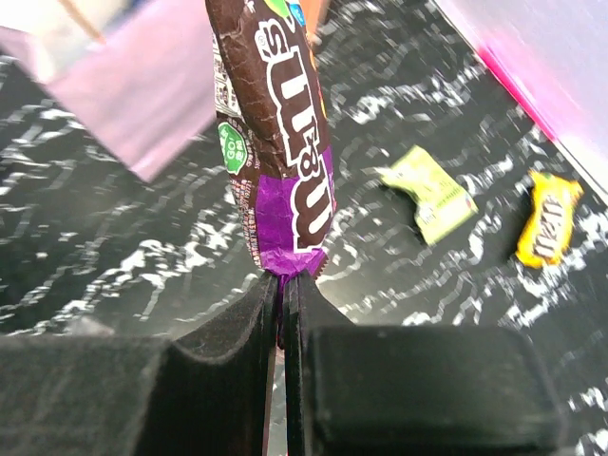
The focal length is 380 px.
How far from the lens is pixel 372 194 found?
1.495 ft

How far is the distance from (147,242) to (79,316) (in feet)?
0.355

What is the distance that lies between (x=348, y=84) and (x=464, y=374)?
503mm

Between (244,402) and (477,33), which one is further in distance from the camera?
(477,33)

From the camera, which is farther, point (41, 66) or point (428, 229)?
point (428, 229)

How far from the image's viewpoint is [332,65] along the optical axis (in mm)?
494

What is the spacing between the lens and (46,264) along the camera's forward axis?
1.382ft

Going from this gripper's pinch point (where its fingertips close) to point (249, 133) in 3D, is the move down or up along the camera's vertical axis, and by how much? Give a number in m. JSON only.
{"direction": "up", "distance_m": 0.045}

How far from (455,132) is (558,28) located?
15.3 centimetres

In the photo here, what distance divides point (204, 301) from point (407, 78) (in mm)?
383

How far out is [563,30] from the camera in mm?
422

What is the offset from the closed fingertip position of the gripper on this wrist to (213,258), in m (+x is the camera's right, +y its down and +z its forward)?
(-0.097, 0.015, 0.281)

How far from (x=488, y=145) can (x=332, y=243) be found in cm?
24.2

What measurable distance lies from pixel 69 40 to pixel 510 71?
19.97 inches

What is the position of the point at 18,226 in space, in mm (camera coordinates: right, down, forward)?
(-333, -6, 430)

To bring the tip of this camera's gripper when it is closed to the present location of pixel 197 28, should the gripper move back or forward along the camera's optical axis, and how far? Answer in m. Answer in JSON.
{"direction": "forward", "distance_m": 0.181}

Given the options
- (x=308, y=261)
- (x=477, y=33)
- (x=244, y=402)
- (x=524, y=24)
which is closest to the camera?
(x=244, y=402)

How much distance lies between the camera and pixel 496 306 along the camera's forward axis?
0.431 metres

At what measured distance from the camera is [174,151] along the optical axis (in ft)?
1.481

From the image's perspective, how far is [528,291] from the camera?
0.437 m

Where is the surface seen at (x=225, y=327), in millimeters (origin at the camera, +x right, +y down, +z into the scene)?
(-18, 21, 84)

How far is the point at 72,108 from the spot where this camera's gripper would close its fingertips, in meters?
0.243

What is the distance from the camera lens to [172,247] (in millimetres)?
431

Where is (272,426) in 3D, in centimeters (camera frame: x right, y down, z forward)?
(-3.4, 20.6, 39.3)

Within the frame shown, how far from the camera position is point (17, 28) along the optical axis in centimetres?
25.6

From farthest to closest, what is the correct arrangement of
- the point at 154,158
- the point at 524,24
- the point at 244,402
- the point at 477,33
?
the point at 477,33 → the point at 524,24 → the point at 154,158 → the point at 244,402
